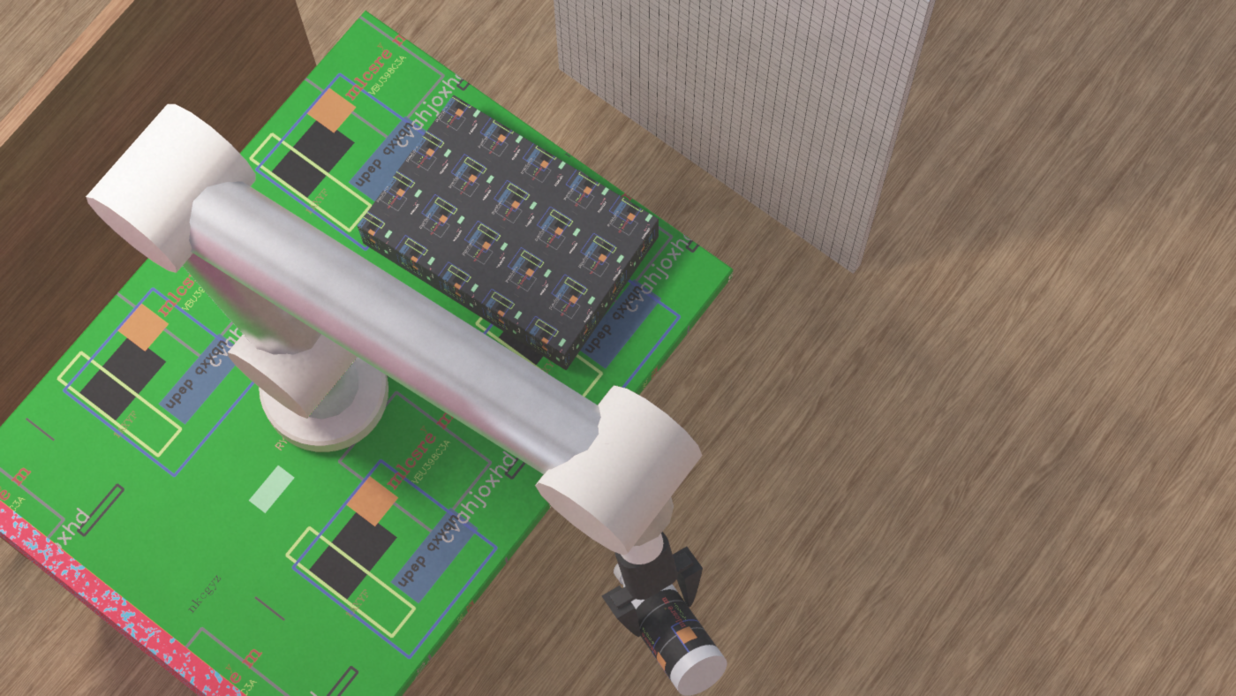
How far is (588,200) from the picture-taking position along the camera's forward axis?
2.502m

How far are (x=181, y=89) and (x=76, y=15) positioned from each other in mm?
884

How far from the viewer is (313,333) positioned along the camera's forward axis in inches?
89.26

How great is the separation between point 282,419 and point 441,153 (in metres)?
0.356

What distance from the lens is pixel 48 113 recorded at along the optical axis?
247.0cm

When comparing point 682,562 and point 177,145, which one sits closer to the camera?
point 177,145

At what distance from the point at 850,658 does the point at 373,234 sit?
1093 millimetres

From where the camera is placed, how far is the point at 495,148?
2.523 m

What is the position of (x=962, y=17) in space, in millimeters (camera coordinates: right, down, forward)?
(550, -527, 3497)

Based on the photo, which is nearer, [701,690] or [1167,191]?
[701,690]

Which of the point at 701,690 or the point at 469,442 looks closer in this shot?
the point at 701,690

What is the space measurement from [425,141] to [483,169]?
7.6 centimetres

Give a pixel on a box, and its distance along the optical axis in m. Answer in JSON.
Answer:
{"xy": [509, 231], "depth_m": 2.491}

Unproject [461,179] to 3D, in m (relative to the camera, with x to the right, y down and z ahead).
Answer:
(-0.179, -0.193, 2.511)

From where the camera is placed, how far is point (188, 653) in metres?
1.827

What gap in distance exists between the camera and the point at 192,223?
2045mm

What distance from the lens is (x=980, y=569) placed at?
10.574 feet

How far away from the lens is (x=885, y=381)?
331.3 cm
